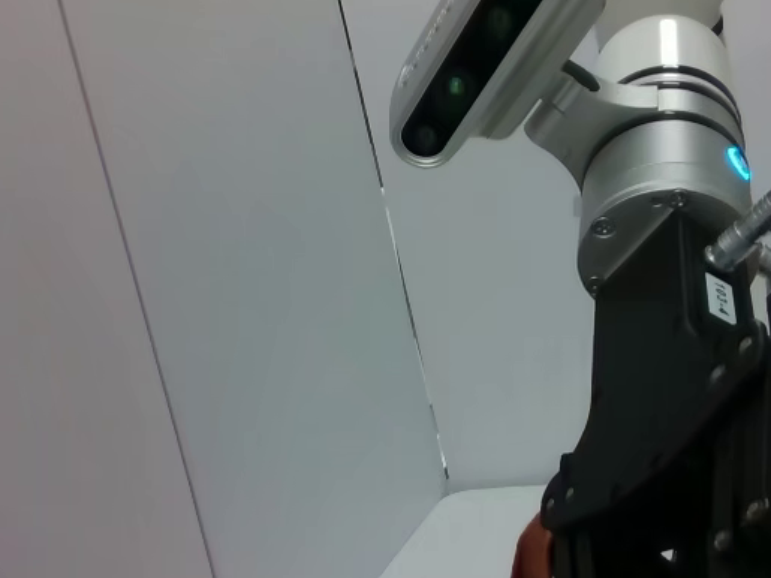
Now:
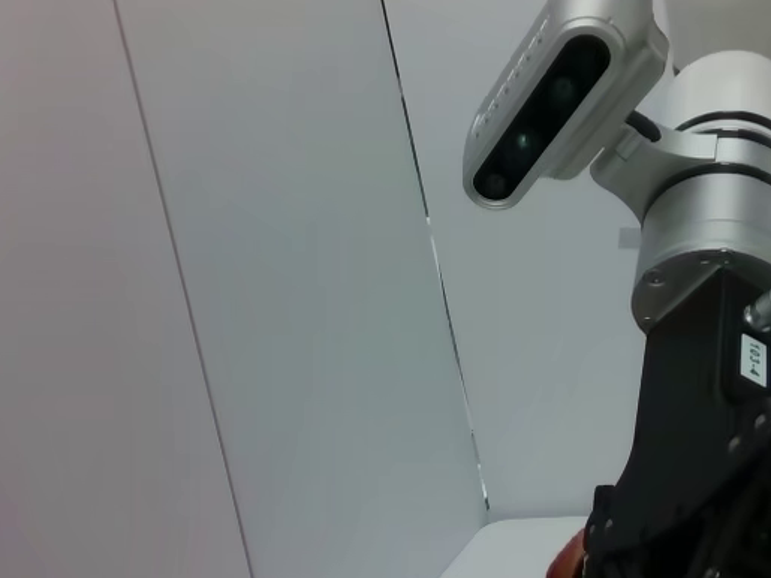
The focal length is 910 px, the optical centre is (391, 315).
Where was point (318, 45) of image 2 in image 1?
[263, 10]
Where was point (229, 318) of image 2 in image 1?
[178, 294]
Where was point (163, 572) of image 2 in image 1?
[115, 558]
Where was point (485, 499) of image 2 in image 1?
[445, 469]
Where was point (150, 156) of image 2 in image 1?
[88, 127]
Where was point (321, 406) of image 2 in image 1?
[276, 382]
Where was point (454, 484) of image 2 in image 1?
[414, 456]
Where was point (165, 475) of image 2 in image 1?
[114, 458]
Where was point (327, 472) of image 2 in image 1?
[284, 449]
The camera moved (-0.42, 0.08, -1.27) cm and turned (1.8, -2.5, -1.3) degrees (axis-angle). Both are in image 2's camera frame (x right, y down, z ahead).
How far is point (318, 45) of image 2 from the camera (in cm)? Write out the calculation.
Match in image 1: (263, 10)
Lens distortion: small
Without the rotation = (263, 10) rotated by (-1.8, 2.5, 1.3) degrees = (311, 41)
Parallax in x = 311 - 318 = -7 px, too small to triangulate
Depth ≈ 78.8 cm
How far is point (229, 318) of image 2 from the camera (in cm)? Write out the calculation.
Match in image 1: (178, 294)
Lens distortion: small
Without the rotation = (178, 294) rotated by (-1.8, 2.5, 1.3) degrees = (220, 318)
Parallax in x = 220 - 229 = -9 px, too small to triangulate
Depth ≈ 63.3 cm
